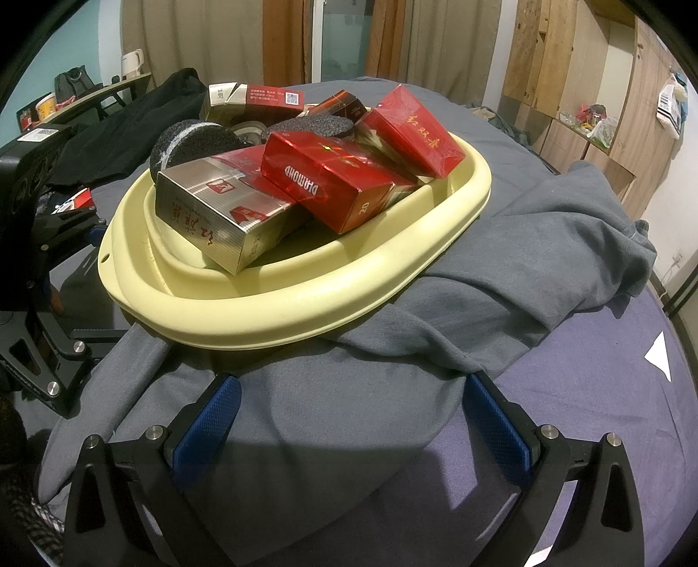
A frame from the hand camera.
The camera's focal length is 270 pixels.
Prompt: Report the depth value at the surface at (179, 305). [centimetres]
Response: approx. 8.4 cm

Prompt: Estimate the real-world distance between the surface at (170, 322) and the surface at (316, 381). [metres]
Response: approx. 0.061 m

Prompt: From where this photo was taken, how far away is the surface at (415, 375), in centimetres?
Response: approx. 10.8 cm

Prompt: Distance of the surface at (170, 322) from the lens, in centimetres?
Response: approx. 8.2 cm

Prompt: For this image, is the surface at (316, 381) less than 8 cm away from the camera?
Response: no

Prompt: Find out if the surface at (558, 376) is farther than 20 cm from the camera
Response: no

